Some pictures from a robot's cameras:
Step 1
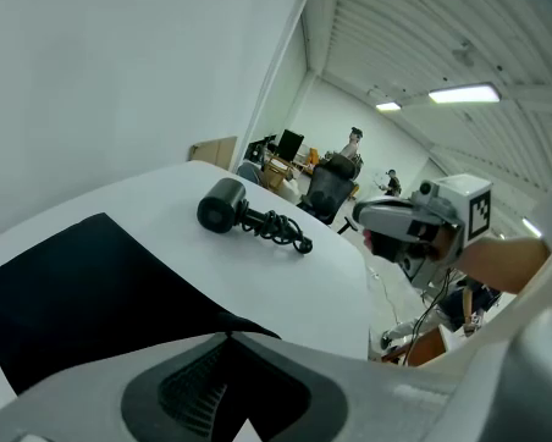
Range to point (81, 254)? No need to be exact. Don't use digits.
one hundred fifty-seven millimetres
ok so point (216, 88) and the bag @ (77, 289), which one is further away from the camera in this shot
point (216, 88)
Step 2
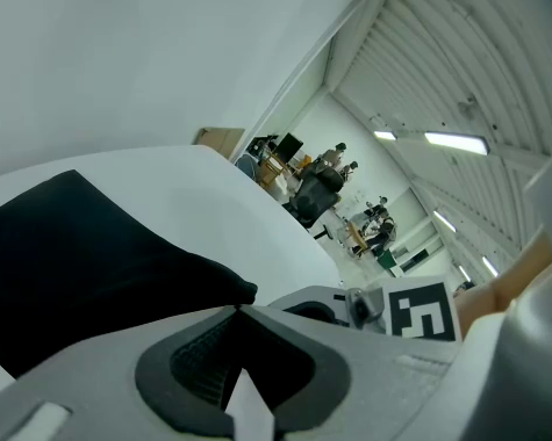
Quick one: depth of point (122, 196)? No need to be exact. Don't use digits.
two hundred eleven millimetres
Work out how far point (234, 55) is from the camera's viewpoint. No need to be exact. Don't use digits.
five hundred thirteen millimetres
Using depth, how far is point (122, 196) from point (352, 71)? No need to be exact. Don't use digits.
four thousand seventy-two millimetres
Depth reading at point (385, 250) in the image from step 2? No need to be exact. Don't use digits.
four thousand four hundred fifty-two millimetres
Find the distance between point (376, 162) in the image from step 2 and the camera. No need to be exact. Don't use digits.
four thousand three hundred forty-two millimetres
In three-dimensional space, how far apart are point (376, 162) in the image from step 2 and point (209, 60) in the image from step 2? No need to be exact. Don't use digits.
four thousand nine hundred thirty-seven millimetres
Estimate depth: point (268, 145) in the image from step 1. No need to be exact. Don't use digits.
three thousand five hundred six millimetres
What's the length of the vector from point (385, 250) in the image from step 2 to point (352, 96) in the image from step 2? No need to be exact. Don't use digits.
three thousand eight hundred seventy-six millimetres
